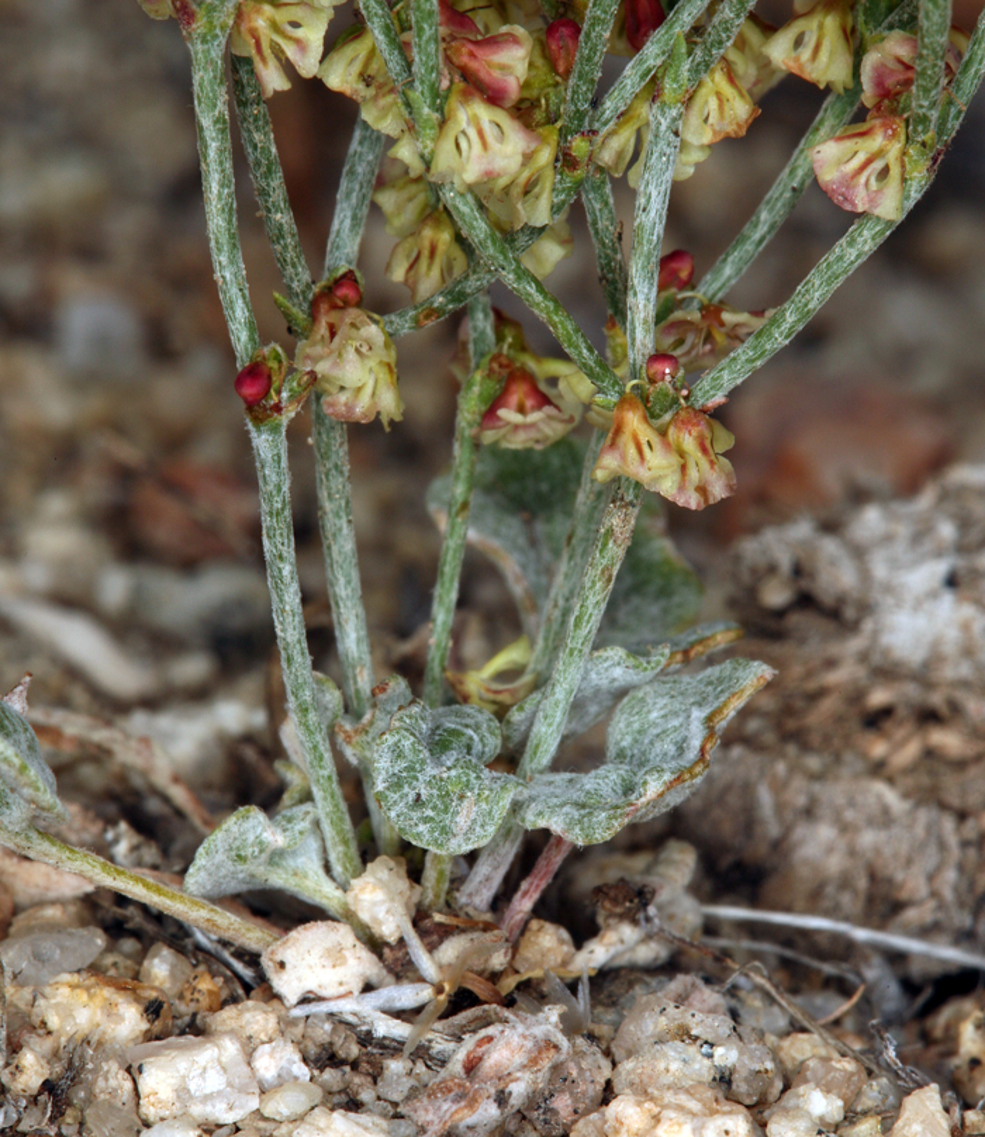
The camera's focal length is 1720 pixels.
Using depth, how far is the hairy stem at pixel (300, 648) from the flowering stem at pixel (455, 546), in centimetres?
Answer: ~0.6 centimetres
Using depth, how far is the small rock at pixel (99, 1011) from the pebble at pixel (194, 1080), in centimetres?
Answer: ~0.4 centimetres
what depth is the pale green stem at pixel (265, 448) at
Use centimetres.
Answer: ~4.5 centimetres
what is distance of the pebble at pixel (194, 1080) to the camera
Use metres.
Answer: ~0.047 metres
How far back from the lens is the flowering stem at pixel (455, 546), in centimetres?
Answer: ~5.1 centimetres
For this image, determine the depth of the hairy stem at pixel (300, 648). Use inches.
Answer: ~1.9 inches
